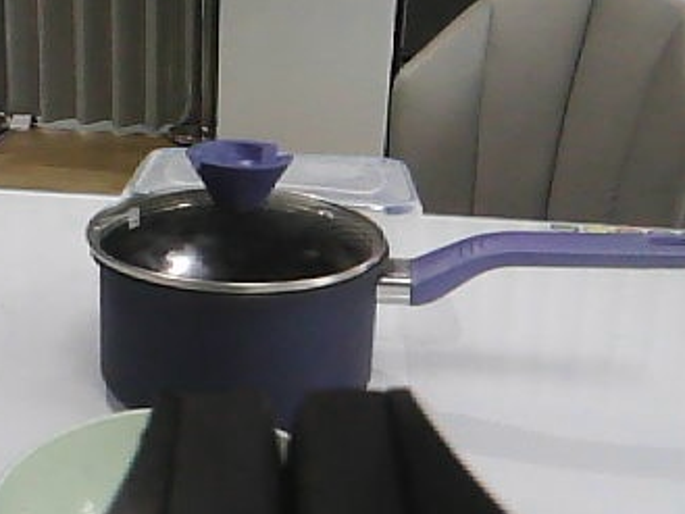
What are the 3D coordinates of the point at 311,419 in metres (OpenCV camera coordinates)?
(-0.003, 0.017, 0.111)

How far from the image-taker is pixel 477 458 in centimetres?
55.5

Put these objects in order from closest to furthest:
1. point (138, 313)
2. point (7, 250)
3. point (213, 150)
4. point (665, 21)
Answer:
point (138, 313), point (213, 150), point (7, 250), point (665, 21)

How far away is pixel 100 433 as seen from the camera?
0.46m

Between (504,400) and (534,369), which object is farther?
(534,369)

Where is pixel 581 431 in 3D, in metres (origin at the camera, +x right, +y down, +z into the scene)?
(0.132, 0.096, 0.591)

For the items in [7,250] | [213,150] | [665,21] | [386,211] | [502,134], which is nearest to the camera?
[213,150]

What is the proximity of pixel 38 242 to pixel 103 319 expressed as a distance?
25.3 centimetres

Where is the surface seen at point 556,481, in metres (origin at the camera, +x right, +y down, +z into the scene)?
(0.108, 0.113, 0.542)

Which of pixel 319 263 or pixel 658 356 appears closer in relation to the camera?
pixel 319 263

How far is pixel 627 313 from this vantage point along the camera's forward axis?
0.76 m

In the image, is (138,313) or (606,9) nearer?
(138,313)

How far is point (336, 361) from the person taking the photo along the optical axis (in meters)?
0.56

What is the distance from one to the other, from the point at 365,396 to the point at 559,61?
5.171ft

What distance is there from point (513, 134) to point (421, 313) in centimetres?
97.9

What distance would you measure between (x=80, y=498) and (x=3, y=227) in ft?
1.39

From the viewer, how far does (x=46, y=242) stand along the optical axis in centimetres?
80.4

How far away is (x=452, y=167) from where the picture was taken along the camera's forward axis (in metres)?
1.66

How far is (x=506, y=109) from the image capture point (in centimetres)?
164.6

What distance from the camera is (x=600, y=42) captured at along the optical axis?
5.219 feet

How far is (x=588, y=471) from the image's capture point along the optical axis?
553 mm

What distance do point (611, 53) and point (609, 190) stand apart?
0.21m

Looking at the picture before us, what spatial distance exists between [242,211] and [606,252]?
206mm
